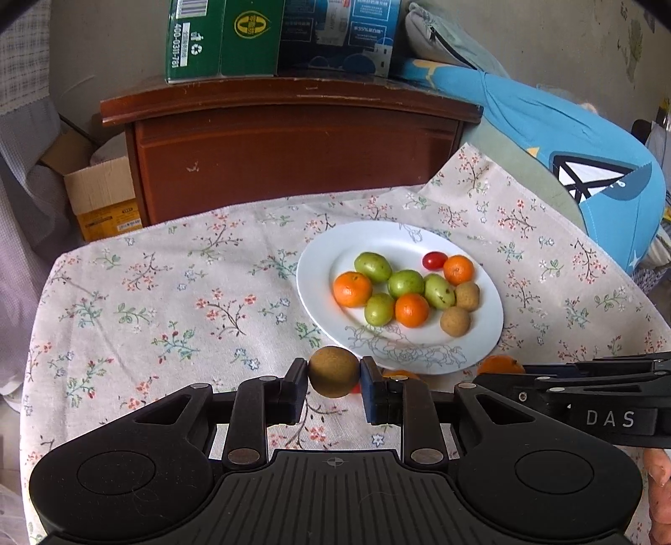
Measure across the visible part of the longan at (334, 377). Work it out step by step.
True span ≈ 2.5 cm
Opposite edges: (334, 346), (334, 398)
Apparent span = 398 - 346 = 52 px
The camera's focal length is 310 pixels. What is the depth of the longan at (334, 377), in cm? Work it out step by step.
Depth = focal length * true span / apparent span = 310 * 2.5 / 52 = 14.9 cm
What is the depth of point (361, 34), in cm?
42.0
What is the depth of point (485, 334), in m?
0.257
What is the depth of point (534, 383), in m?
0.131
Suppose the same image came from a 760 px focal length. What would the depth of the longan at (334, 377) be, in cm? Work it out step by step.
Depth = focal length * true span / apparent span = 760 * 2.5 / 52 = 36.5 cm
